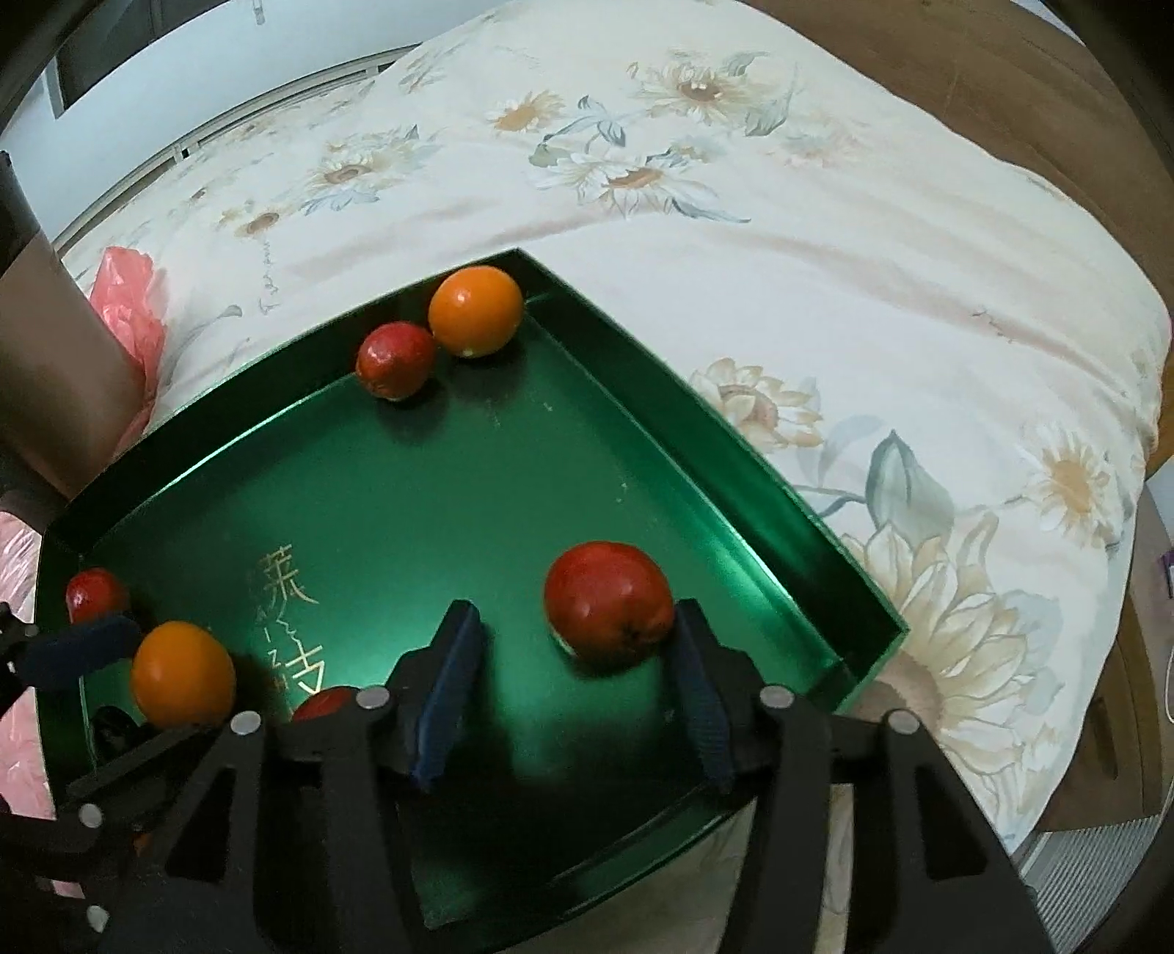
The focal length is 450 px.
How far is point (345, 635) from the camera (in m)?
0.12
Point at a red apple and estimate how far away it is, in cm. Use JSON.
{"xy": [315, 700], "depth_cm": 9.1}
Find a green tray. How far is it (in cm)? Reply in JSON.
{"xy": [307, 518], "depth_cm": 14.6}
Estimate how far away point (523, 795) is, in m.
0.10
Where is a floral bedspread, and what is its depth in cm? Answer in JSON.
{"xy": [927, 336], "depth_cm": 18.5}
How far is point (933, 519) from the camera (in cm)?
13.4
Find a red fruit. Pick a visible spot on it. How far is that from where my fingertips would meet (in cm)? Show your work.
Where the fingertips would meet: pixel (578, 617), depth ≈ 12.9 cm
Red fruit: pixel (605, 597), depth ≈ 10.4 cm
Forward = object depth - fingertip depth = 10.4 - 12.9 = -2.5 cm
Right of the fingertips ≈ 0.6 cm
Down from the fingertips ≈ -1.2 cm
Total distance = √(forward² + right² + down²) = √((-2.5)² + 0.6² + (-1.2)²) = 2.8 cm
